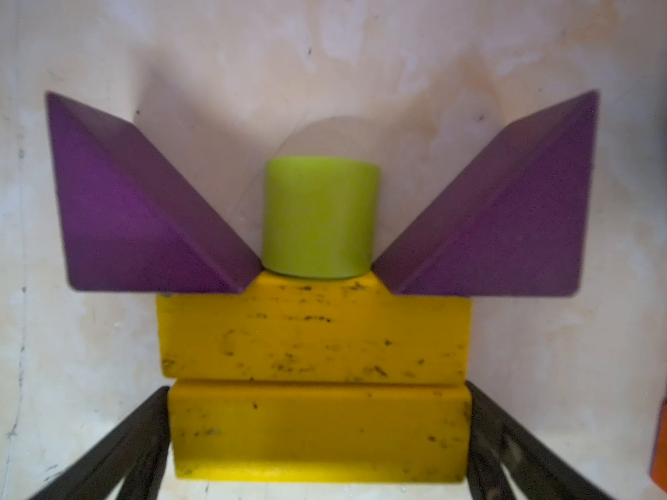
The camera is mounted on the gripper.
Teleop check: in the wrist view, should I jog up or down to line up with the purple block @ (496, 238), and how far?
up by 6cm
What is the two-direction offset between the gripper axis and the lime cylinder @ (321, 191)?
right by 0cm, up by 7cm
